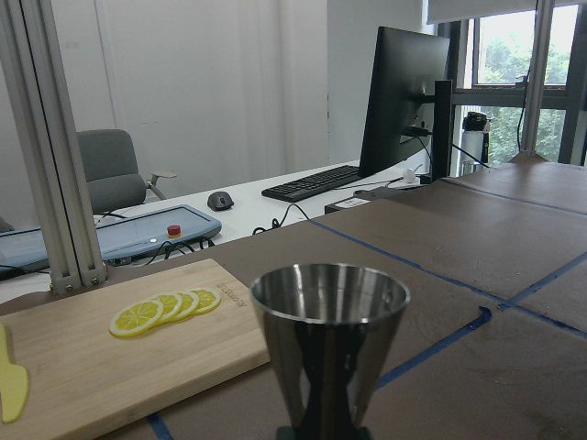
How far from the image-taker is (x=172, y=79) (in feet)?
8.15

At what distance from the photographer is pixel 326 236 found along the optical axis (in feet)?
2.40

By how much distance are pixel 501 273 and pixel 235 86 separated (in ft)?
7.99

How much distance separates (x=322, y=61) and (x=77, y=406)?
2203 millimetres

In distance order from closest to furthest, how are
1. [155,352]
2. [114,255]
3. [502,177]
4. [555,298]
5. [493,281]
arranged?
[155,352] → [555,298] → [493,281] → [114,255] → [502,177]

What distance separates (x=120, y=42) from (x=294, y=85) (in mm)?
967

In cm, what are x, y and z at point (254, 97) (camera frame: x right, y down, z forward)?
(-25.4, -80.2, 273.9)

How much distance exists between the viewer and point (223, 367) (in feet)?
1.30

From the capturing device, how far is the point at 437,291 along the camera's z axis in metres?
0.54

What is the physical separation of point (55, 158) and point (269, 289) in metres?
0.43

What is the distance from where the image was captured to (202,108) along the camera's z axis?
8.648 ft

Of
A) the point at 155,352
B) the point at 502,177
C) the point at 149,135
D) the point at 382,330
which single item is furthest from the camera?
the point at 149,135

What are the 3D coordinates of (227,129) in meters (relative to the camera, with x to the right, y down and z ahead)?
(-0.430, -0.604, 2.777)

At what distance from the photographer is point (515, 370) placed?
15.64 inches

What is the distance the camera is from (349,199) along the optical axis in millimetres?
1049

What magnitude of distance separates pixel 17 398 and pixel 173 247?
1.968 ft

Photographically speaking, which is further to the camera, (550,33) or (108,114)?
(108,114)

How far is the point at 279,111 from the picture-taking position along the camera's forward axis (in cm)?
262.8

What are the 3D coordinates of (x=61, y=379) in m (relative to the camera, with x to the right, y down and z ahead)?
(-0.210, 0.142, 0.384)

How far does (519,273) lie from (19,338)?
611 mm

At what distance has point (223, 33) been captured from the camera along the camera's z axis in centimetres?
259.1

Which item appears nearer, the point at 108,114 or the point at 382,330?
the point at 382,330

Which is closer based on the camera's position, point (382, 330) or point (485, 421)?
point (382, 330)
